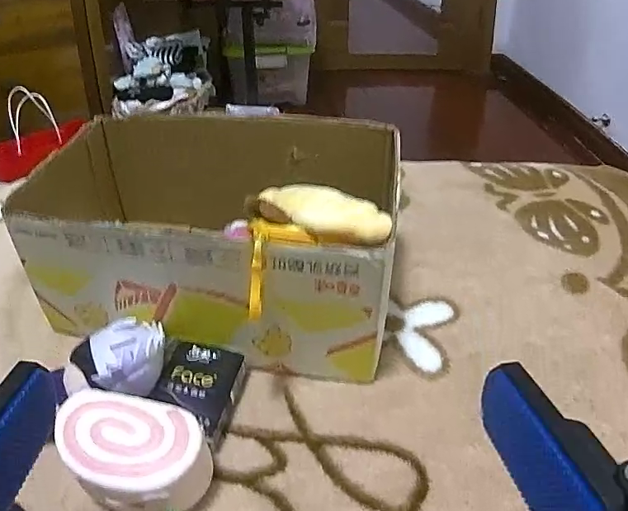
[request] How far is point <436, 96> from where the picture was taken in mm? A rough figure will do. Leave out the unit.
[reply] 1920
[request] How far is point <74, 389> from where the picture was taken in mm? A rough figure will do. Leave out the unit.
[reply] 265
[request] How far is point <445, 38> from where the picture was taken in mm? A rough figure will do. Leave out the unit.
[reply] 1999
